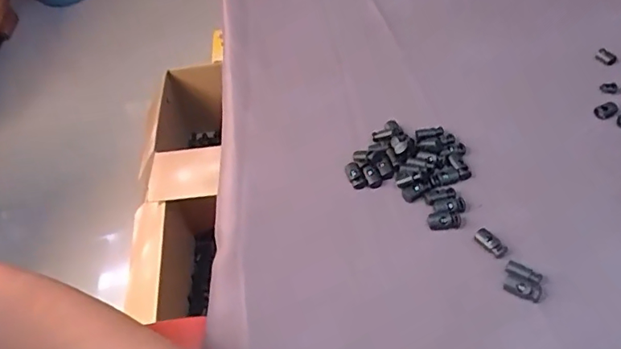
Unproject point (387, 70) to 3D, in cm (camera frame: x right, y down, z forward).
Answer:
(6.8, -9.3, 46.1)

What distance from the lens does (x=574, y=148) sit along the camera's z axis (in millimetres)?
383

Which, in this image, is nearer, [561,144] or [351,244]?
[351,244]

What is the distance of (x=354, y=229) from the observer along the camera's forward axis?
1.170 ft

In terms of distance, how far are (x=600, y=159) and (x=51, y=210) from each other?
1.157 meters

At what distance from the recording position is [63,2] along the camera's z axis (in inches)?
68.21

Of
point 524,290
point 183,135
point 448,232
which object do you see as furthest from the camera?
point 183,135

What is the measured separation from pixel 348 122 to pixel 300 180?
67 mm

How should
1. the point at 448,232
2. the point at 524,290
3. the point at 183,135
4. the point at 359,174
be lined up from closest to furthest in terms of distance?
the point at 524,290 < the point at 448,232 < the point at 359,174 < the point at 183,135

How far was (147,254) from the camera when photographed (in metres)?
0.832

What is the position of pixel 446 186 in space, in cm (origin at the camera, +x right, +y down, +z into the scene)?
(9.6, 0.9, 36.6)

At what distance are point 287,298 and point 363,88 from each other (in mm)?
200

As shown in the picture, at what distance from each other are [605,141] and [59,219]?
114.6cm

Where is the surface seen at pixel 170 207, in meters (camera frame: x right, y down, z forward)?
(-0.223, 0.052, 0.824)

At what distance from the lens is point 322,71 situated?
1.596ft

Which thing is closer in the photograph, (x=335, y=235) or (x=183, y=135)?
(x=335, y=235)

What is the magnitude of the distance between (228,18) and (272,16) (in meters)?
0.077

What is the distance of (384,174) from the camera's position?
1.248 feet

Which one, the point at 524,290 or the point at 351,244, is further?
the point at 351,244

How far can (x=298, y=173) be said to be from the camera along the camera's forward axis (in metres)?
0.391

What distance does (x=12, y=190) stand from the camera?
1.194 meters

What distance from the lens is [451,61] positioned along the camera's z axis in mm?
472

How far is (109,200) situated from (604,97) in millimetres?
1039
